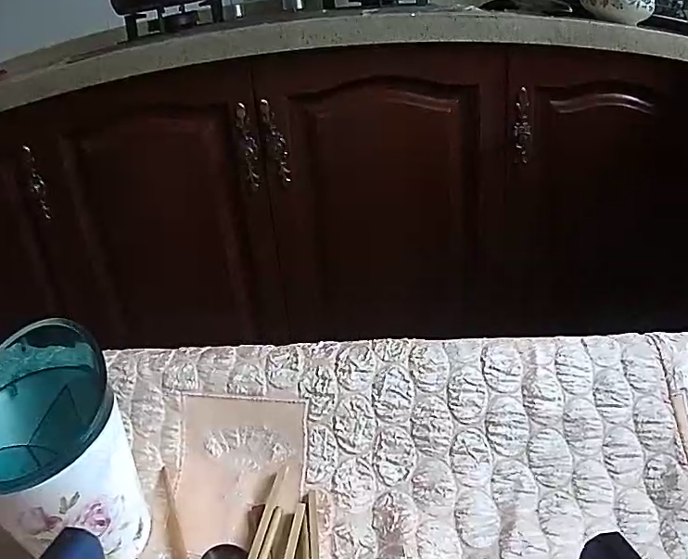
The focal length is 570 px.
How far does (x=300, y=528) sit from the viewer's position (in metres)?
0.35

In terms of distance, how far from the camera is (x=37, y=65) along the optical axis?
3.940 feet

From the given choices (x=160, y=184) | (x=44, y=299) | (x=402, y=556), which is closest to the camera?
(x=402, y=556)

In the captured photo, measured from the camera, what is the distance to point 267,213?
980 millimetres

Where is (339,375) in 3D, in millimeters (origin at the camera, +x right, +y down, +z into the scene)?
(-3, 73, 428)

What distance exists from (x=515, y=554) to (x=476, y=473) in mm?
70

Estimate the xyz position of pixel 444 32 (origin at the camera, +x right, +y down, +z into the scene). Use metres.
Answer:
(0.152, -0.384, 0.812)

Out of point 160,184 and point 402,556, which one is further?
point 160,184

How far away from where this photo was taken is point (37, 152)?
2.974ft

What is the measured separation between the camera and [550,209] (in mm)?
970

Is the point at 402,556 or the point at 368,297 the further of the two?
the point at 368,297

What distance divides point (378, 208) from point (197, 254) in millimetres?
336

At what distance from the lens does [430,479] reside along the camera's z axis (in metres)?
0.38

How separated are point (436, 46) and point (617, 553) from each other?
2.856ft

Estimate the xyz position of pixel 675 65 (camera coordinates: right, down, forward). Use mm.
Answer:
(573, -398, 831)

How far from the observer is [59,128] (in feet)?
2.91

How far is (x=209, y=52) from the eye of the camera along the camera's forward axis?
2.706 feet

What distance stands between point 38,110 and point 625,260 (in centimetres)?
110.9

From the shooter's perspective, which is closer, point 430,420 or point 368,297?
point 430,420

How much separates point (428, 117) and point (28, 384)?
734 mm

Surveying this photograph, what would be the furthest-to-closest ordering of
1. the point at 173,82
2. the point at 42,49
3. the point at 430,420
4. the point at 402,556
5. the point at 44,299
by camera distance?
1. the point at 42,49
2. the point at 44,299
3. the point at 173,82
4. the point at 430,420
5. the point at 402,556

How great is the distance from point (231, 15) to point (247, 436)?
0.85m

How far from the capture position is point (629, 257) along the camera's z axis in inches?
39.61
